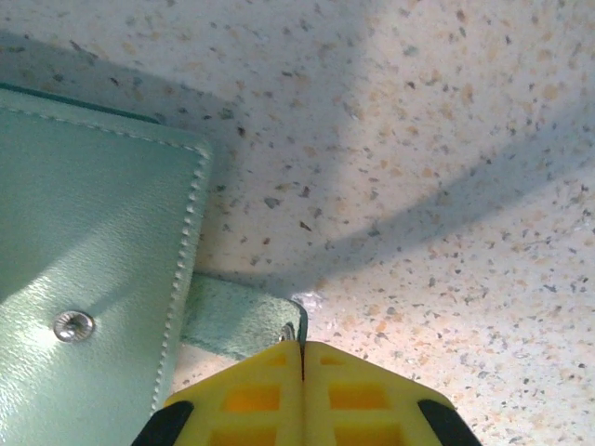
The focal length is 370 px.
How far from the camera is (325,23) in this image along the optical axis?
0.091 m

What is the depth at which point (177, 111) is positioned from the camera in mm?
94

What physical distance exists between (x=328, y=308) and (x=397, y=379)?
4.7 centimetres

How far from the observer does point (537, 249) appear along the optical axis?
11.6cm

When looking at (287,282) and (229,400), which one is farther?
(287,282)

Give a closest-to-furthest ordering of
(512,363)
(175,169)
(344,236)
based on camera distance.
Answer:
1. (175,169)
2. (344,236)
3. (512,363)

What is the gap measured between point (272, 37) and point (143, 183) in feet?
0.158

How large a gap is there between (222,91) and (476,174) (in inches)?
2.97

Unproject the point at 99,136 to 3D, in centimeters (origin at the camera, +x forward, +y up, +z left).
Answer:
(8.1, 2.0, 4.5)

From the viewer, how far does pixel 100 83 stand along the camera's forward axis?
0.298 ft

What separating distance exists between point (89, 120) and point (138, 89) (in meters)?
0.017

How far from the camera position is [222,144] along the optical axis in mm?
98

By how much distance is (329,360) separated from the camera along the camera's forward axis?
0.261 feet

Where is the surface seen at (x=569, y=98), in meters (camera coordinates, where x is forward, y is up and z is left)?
(0.102, 0.036, -0.076)

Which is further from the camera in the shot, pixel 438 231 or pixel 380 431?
pixel 438 231

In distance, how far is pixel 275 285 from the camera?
112 mm

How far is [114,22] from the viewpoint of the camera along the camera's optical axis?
87 millimetres

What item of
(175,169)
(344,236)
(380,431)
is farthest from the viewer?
(344,236)

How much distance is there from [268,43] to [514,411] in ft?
0.504

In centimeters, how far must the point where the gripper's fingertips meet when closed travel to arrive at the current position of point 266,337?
2.2

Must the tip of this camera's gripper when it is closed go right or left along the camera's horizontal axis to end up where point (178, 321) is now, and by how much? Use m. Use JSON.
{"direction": "left", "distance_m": 0.034}

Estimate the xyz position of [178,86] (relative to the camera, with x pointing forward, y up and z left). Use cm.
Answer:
(9.3, 3.6, 3.1)

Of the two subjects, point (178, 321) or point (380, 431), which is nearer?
point (380, 431)

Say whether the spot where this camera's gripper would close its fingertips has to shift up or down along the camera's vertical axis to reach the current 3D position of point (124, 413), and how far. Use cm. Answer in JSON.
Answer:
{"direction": "down", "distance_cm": 1.9}

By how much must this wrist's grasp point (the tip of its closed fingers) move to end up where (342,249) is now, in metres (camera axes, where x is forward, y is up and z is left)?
(0.017, 0.028, -0.012)

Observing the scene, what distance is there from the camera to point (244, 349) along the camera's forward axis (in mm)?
112

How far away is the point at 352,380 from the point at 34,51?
0.345ft
